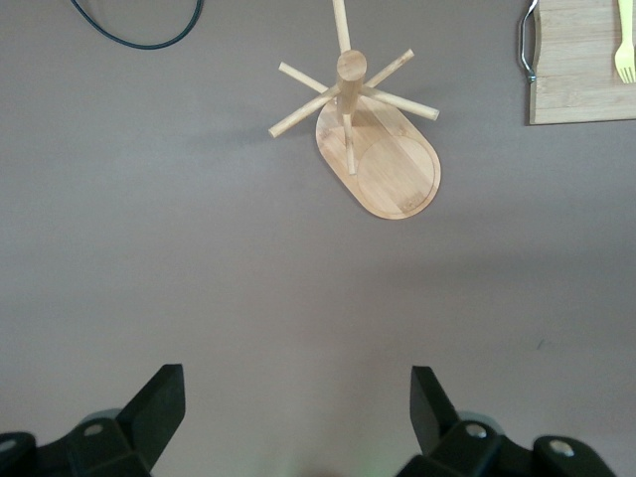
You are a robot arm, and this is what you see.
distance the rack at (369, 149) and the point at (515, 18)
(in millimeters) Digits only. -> 283
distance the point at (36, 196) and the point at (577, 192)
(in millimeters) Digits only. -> 869
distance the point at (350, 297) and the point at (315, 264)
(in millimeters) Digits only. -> 80
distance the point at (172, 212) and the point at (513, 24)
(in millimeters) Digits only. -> 593
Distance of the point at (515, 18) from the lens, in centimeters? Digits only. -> 55.9
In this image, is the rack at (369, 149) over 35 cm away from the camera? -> Yes.
